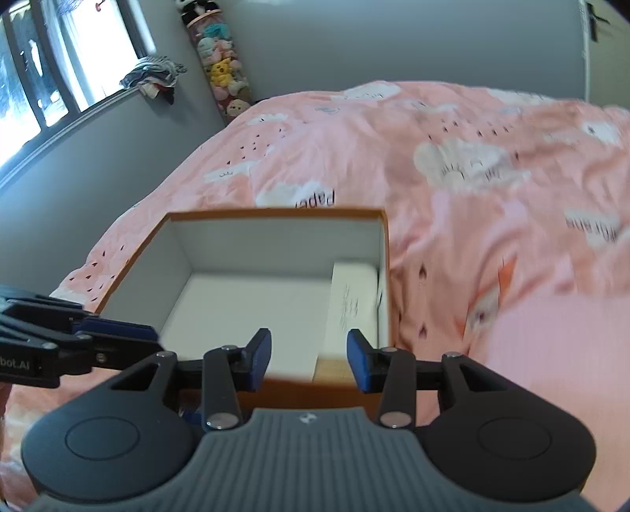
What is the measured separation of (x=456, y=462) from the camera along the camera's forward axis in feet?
0.128

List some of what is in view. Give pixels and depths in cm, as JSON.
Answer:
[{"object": "pink bedspread", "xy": [491, 189], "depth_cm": 40.8}]

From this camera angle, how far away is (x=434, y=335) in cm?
27.8

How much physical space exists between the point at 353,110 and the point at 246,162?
326mm

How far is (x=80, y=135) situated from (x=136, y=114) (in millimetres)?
375

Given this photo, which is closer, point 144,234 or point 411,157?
point 411,157

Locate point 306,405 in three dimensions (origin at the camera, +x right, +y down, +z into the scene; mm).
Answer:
(-2, 100, 196)

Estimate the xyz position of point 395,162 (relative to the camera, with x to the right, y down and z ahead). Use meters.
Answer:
(0.141, -0.172, 0.454)

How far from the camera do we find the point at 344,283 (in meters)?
0.362

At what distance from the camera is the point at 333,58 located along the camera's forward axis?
1.537 m

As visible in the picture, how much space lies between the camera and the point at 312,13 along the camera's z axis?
52.43 inches

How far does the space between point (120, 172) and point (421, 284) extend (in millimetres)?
1602

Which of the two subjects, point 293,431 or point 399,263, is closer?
point 293,431

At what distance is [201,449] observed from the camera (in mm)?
43

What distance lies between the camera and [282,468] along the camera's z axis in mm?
40

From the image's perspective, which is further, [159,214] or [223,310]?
[159,214]

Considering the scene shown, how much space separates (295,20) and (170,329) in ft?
6.377

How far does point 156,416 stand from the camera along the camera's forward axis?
2.08 inches
